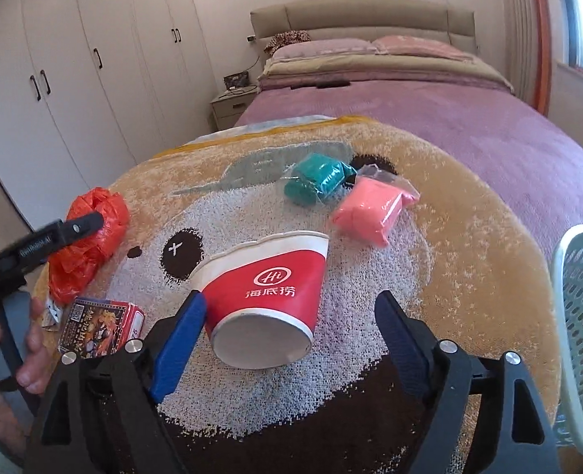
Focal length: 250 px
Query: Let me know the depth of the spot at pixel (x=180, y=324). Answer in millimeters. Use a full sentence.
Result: The spot at pixel (x=180, y=324) is at a depth of 87 mm.
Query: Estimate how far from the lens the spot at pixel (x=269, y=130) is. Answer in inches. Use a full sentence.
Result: The distance between the lens and the spot at pixel (x=269, y=130) is 12.9 in.
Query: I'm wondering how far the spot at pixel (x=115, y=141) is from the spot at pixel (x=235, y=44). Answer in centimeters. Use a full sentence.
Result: The distance of the spot at pixel (x=235, y=44) from the spot at pixel (x=115, y=141) is about 146.4 cm.
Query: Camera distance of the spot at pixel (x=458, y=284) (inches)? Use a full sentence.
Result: The z-distance from the camera to the spot at pixel (x=458, y=284) is 5.2 in.
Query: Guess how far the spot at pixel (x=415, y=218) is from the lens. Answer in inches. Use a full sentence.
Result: Seen from the camera, the spot at pixel (x=415, y=218) lies at a depth of 6.9 in.
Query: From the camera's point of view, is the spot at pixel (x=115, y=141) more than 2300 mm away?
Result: nope
